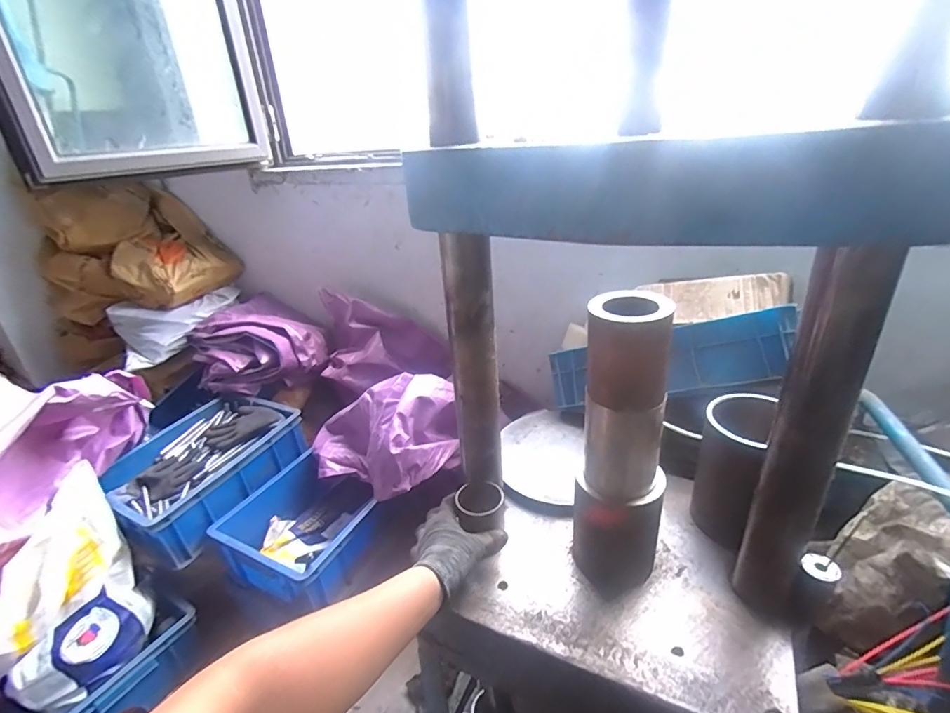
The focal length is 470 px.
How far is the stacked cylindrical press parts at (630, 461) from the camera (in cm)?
58.7
